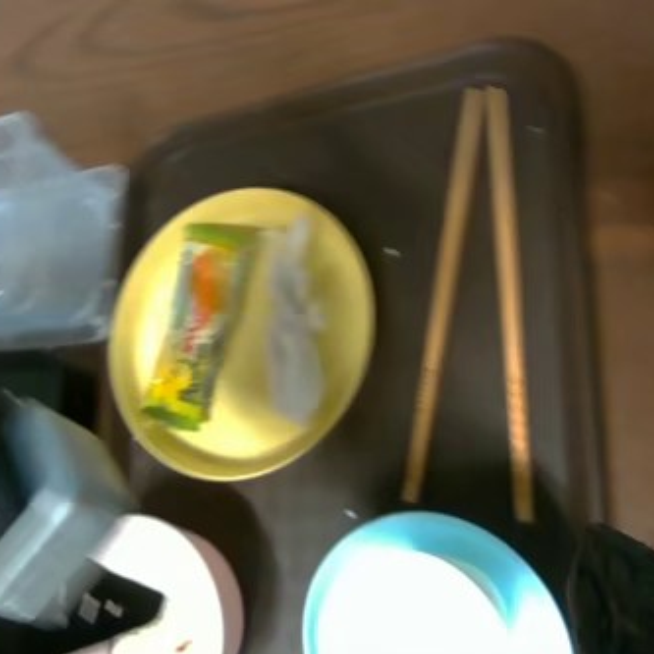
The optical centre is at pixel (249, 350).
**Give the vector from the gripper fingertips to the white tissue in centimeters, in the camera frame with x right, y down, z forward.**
[2.8, -2.0, 27.2]

